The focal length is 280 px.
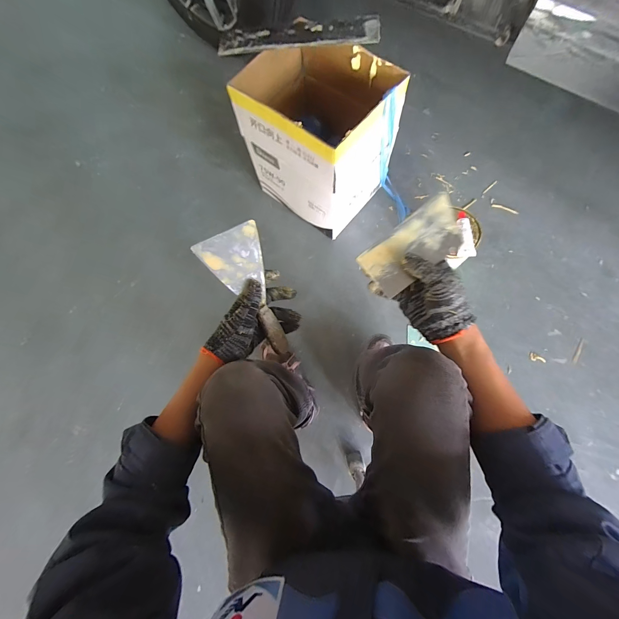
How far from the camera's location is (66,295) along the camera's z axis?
1.011 metres

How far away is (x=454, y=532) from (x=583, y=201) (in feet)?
3.635

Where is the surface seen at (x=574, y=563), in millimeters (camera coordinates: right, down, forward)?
(213, 204, 222)

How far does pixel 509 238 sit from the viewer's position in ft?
2.927

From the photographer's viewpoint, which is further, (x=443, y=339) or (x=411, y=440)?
(x=443, y=339)

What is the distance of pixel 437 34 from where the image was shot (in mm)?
971

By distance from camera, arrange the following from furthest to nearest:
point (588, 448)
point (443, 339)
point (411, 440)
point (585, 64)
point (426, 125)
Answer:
1. point (426, 125)
2. point (588, 448)
3. point (585, 64)
4. point (443, 339)
5. point (411, 440)

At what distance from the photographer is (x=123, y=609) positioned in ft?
0.723

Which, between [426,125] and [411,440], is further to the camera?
[426,125]

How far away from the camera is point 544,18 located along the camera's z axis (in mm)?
553

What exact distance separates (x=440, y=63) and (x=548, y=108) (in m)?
0.410

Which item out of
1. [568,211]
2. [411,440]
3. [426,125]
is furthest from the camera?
[426,125]

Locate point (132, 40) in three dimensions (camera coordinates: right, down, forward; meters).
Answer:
(-0.741, -1.124, 1.152)

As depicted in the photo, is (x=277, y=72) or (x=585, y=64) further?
(x=277, y=72)

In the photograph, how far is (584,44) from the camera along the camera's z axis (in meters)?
0.551

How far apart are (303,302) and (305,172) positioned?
37.1cm

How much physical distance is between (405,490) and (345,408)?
0.457 metres

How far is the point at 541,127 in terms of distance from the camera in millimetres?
981

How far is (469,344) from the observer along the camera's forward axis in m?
0.347

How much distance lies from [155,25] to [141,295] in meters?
1.152

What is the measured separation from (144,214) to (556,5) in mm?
1242

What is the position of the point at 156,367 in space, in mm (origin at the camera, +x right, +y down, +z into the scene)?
(-490, 187, 883)

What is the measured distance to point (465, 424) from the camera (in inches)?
12.43
